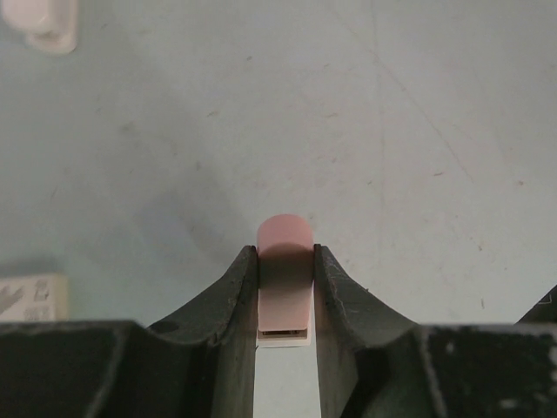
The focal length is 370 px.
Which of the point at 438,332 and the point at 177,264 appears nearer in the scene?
the point at 438,332

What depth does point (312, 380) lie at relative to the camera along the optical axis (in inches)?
9.38

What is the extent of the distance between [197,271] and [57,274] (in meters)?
0.082

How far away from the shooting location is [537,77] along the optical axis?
28.1 cm

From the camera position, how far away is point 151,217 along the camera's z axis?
9.67 inches

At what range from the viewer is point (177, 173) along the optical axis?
9.88 inches

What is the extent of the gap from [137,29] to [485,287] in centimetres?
30.3

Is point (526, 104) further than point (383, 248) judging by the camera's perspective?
Yes

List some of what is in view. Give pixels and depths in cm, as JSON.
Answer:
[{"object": "white box", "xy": [11, 298], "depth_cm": 21.8}, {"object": "small pink stapler", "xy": [285, 261], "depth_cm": 13.9}]

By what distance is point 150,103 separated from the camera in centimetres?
25.6

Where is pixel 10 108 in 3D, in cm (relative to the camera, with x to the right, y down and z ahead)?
(-17.6, -6.6, 24.9)

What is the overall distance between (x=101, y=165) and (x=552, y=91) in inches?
13.18

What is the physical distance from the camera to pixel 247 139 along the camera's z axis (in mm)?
257

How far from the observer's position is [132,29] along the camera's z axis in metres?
0.263

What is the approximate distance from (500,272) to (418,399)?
26.3 cm

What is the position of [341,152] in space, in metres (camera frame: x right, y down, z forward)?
(0.044, -0.039, 0.261)

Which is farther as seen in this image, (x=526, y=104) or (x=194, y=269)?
(x=526, y=104)

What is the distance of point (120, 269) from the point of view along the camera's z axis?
240mm
